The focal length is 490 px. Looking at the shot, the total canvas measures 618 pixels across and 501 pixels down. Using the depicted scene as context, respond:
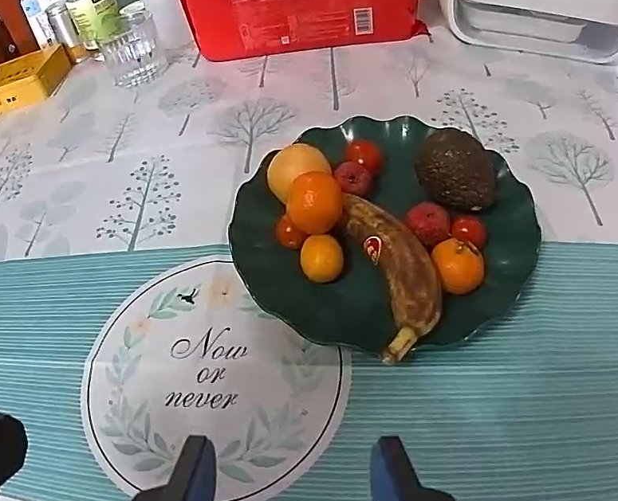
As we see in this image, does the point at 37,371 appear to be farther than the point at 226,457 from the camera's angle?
Yes

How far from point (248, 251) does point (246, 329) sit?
0.060 meters

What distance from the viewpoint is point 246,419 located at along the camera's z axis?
0.310 meters

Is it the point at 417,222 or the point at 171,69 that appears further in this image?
the point at 171,69

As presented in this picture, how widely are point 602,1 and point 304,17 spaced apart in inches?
14.61

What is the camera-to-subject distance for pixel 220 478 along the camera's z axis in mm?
285

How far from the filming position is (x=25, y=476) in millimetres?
294

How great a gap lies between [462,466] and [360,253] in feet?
0.573

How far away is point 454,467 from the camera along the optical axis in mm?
272

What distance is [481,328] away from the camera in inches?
11.84

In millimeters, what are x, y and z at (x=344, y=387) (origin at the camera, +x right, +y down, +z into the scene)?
(24, 91, 316)

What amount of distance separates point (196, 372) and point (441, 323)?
0.575 feet

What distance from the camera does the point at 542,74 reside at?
52.7 centimetres

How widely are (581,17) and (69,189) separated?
24.97 inches

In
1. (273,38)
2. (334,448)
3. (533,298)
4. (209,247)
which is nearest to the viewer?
(334,448)

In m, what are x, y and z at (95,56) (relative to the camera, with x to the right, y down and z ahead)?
(-0.344, -0.333, 0.707)

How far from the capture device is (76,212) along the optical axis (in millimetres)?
466

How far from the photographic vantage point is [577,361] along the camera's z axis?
0.997 ft

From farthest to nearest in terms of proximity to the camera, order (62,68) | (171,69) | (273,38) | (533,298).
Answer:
(62,68)
(171,69)
(273,38)
(533,298)

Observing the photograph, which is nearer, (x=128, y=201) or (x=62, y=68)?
(x=128, y=201)

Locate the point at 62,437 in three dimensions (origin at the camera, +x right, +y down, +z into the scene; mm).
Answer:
(-186, 136, 312)

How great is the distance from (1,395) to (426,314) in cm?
34.8

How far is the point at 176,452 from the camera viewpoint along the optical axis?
0.299m
